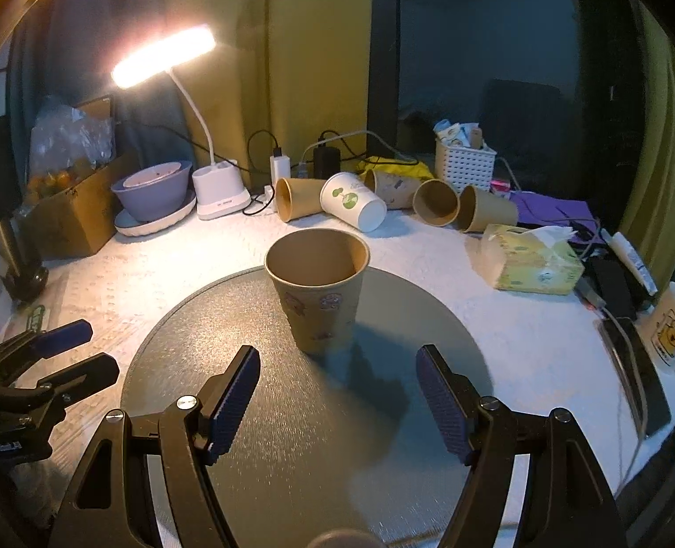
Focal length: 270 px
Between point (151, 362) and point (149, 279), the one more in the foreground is point (151, 362).
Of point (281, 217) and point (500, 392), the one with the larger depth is point (281, 217).
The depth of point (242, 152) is 447 millimetres.
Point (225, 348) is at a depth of 219 millimetres.
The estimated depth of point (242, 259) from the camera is 334 millimetres.
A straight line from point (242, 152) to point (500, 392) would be 521 millimetres long.
